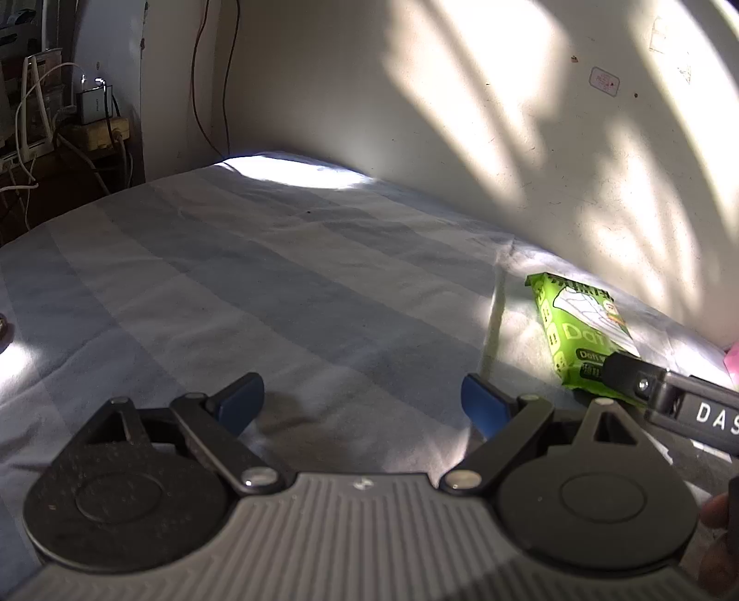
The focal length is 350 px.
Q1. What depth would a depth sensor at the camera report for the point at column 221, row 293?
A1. Roughly 20.6cm from the viewpoint.

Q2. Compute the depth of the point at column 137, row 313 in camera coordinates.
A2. I'd estimate 17.8cm.

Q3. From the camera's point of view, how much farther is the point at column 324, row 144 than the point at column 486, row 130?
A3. Around 11.0cm deeper.

